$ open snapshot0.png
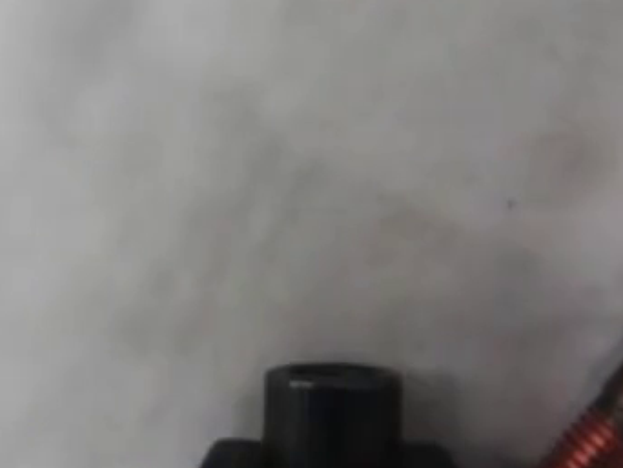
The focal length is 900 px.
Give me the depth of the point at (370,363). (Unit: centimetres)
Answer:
About 12.0 cm.
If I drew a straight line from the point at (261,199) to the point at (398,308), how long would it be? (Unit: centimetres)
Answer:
About 2.4 cm.
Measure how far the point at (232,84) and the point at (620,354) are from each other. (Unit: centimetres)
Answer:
About 6.2 cm.
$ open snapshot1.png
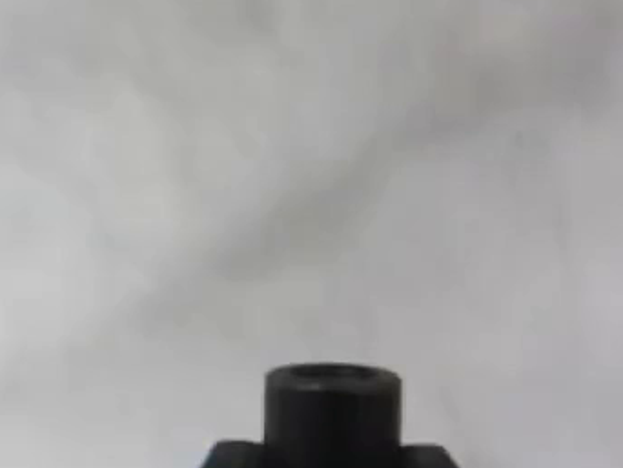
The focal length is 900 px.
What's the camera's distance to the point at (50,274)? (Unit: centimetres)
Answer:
About 17.4 cm.
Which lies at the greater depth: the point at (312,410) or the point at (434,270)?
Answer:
The point at (434,270).
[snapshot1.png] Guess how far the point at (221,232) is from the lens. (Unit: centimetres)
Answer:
About 17.5 cm.
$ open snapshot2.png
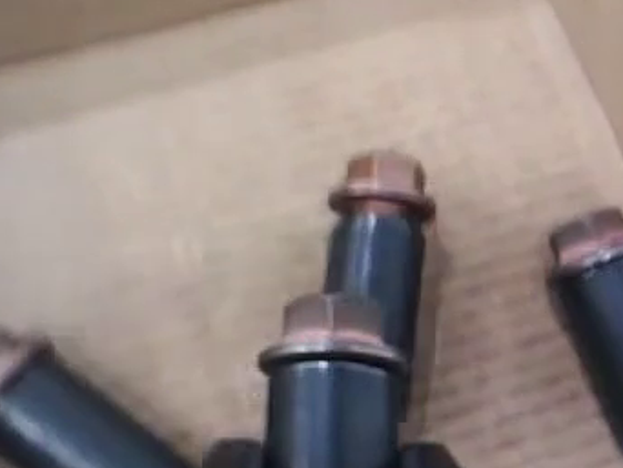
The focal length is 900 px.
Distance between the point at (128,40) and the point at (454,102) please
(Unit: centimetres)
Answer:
About 6.8 cm.
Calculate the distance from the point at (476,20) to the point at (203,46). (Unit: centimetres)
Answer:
About 5.9 cm.
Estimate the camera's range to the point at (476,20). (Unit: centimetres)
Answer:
About 19.5 cm.
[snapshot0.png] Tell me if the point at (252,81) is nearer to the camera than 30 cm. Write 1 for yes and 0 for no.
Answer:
1
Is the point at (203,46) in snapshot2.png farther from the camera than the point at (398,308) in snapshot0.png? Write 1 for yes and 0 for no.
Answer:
1
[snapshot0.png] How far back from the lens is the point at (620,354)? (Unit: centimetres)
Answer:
About 11.7 cm.
